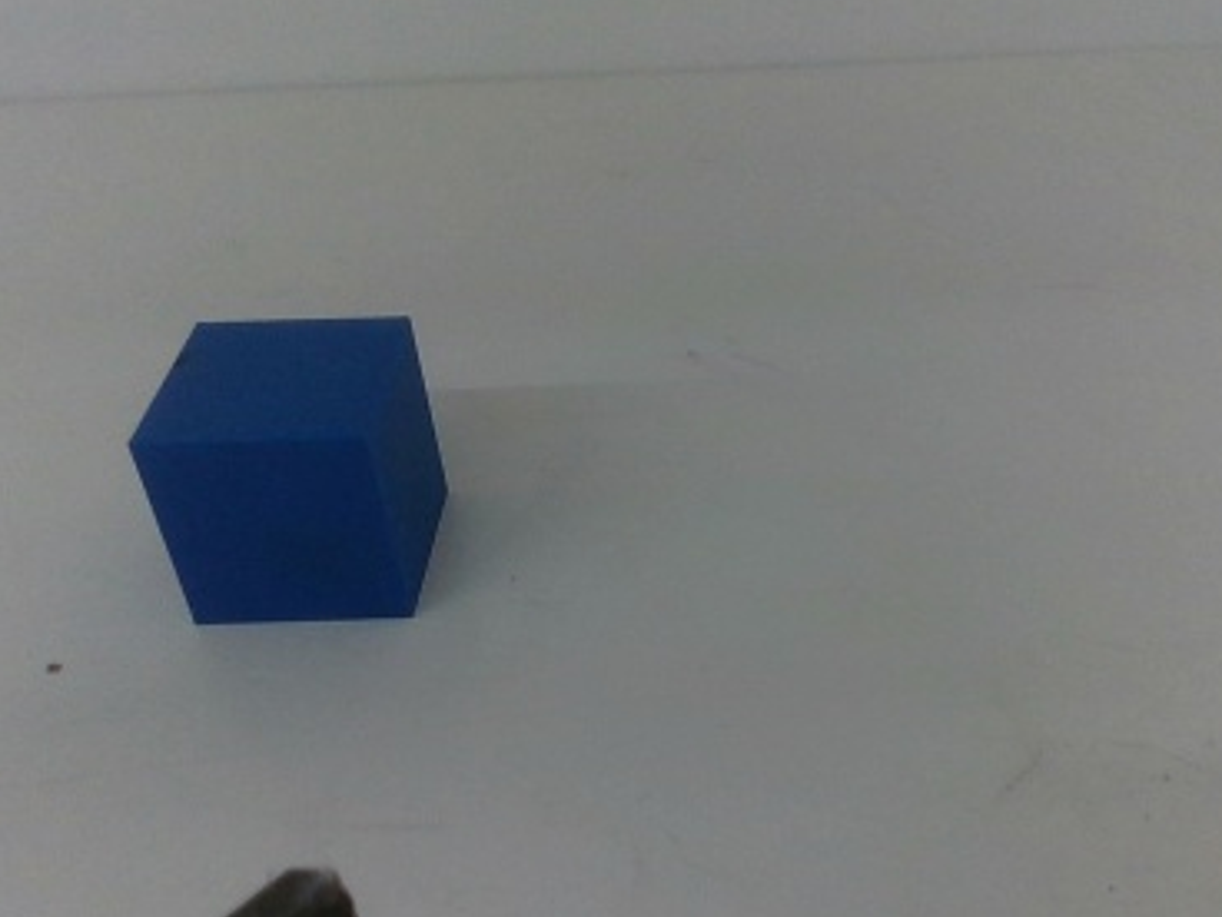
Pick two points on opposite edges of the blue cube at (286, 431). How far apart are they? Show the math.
Actual span ≈ 6.8 cm
Opposite edges: (283, 324), (294, 620)
Span in the image = √((294 − 283)² + (620 − 324)²) = 296 px
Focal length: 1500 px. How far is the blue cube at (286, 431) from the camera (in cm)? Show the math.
Depth = focal length × actual span ÷ span in the image = 1500 × 6.8 ÷ 296 = 34.5 cm
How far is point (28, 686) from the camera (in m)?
0.338
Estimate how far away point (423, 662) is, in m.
0.340
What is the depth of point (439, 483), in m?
0.381
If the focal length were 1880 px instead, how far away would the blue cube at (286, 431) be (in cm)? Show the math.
Depth = focal length × actual span ÷ span in the image = 1880 × 6.8 ÷ 296 = 43.2 cm
